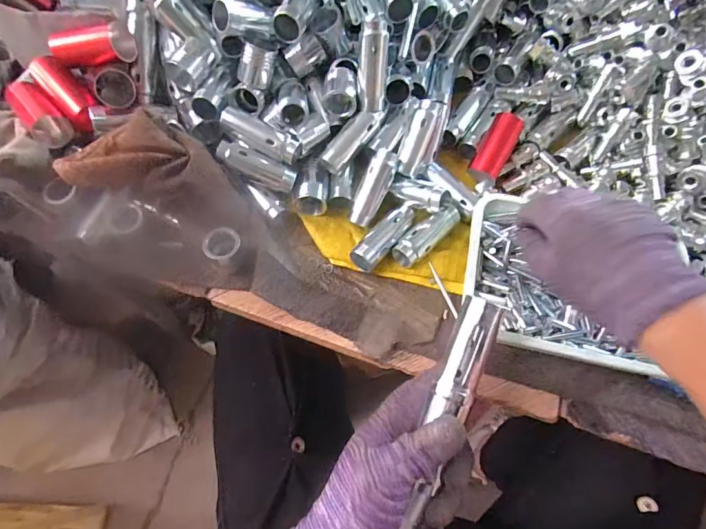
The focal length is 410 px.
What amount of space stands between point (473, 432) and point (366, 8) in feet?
2.236

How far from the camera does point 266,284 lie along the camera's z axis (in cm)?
34.2

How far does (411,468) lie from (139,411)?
2.371ft

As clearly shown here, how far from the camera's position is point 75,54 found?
35.7 centimetres

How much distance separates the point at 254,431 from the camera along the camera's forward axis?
40.5cm

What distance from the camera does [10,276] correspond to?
64.5cm

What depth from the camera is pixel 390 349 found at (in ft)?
1.090

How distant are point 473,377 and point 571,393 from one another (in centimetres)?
12.2

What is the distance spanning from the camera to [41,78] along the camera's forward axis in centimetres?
35.1

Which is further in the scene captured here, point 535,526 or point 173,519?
point 173,519

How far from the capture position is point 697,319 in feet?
0.743

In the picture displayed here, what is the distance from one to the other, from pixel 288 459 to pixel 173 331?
1.832ft

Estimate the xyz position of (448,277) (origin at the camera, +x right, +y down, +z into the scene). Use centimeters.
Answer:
(8.4, 1.2, 36.0)

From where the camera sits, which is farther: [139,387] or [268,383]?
[139,387]

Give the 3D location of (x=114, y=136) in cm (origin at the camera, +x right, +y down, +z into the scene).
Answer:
(-19.4, -10.4, 33.4)

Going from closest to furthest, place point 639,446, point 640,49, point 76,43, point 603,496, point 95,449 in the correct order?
point 639,446, point 76,43, point 640,49, point 603,496, point 95,449

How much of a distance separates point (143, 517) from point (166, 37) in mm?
834

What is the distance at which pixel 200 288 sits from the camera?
0.356 m

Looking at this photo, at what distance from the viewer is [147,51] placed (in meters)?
0.369

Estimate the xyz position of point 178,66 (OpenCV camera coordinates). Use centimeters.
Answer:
(-14.5, -16.5, 33.9)

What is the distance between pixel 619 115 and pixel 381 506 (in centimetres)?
40.7

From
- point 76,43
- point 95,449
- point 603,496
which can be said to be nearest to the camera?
point 76,43

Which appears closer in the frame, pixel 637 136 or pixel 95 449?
pixel 637 136
